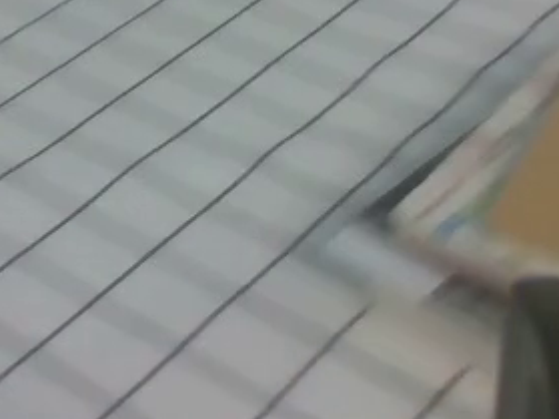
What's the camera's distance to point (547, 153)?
50.4 cm
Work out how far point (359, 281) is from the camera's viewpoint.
52.8 cm
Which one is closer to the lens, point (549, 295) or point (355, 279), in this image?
point (549, 295)
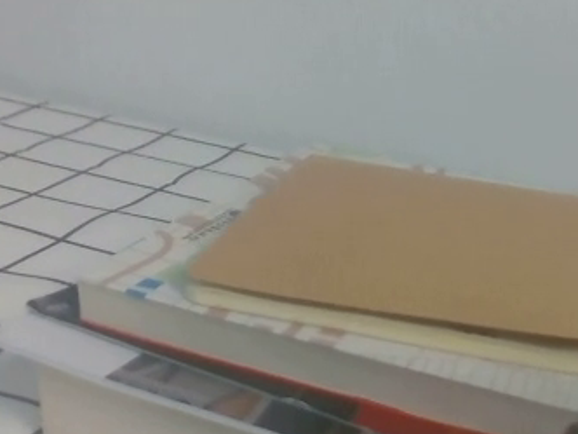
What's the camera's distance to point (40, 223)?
51.6 cm
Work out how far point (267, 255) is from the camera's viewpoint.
34.1 cm
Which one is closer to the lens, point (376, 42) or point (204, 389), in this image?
point (204, 389)
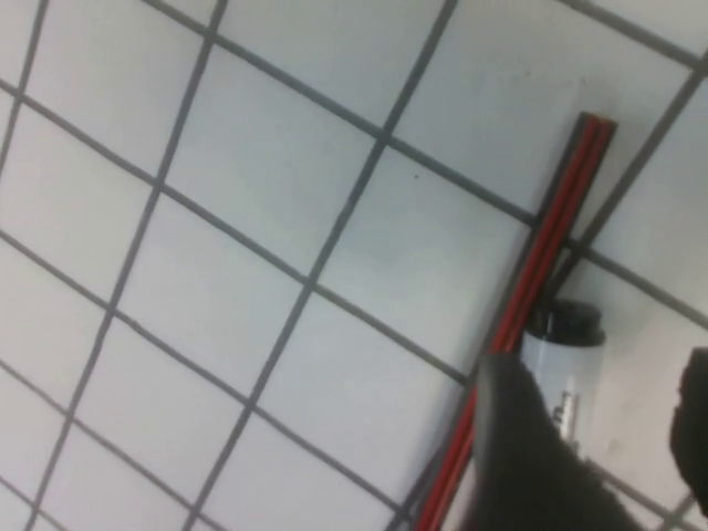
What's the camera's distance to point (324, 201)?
17.0 cm
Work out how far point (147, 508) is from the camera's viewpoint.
21.7 cm
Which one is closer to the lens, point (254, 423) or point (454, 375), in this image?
point (454, 375)
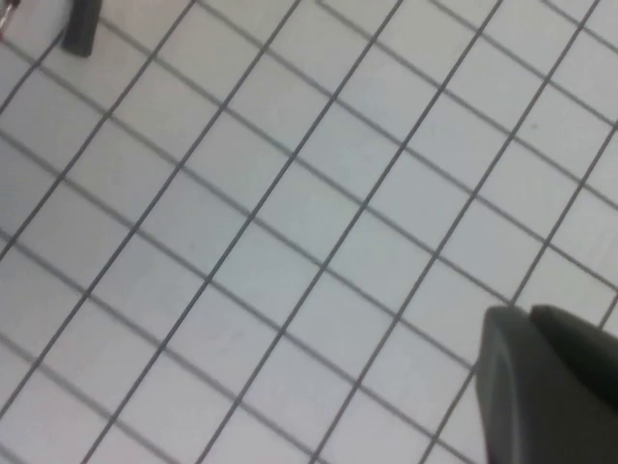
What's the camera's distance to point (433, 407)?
30.9 cm
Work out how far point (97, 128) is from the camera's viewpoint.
32.4 cm
